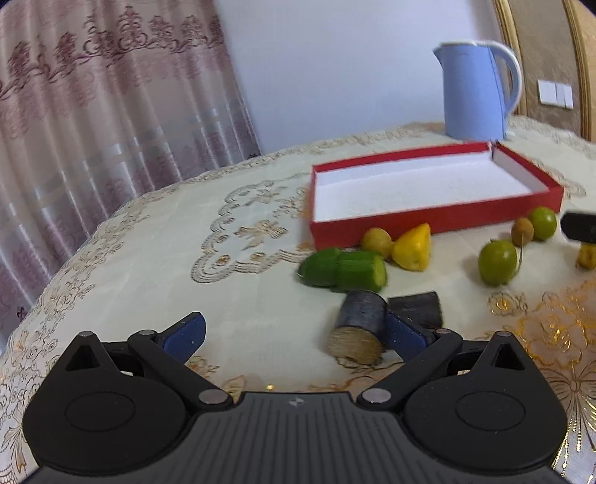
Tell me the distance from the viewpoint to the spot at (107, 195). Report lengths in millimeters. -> 780 mm
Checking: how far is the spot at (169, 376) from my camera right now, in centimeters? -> 6.6 cm
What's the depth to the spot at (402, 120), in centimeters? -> 110.5 cm
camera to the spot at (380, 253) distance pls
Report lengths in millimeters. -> 235 mm
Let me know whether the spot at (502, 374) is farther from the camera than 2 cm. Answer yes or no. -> yes
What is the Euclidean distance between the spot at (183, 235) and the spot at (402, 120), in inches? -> 43.7 in
